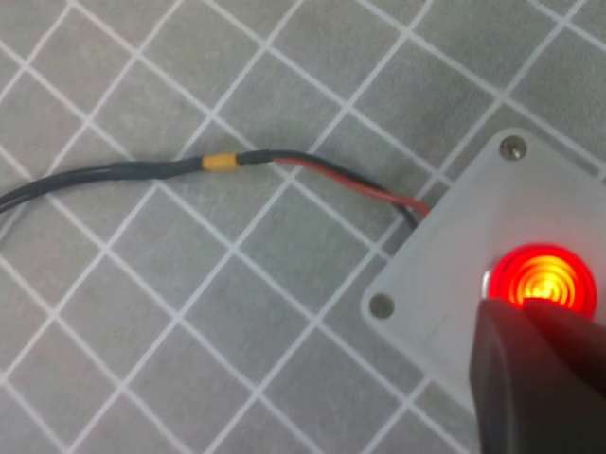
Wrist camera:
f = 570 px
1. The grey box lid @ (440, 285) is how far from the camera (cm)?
Roughly 19.7 centimeters
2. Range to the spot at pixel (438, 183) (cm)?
Roughly 23.6 centimeters
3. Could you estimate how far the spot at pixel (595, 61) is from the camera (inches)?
Roughly 9.0 inches
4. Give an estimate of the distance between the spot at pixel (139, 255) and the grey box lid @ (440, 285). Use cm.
Roughly 14.0 centimeters
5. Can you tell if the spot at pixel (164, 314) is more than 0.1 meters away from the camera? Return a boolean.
True
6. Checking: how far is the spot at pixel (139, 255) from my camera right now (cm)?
Roughly 26.5 centimeters
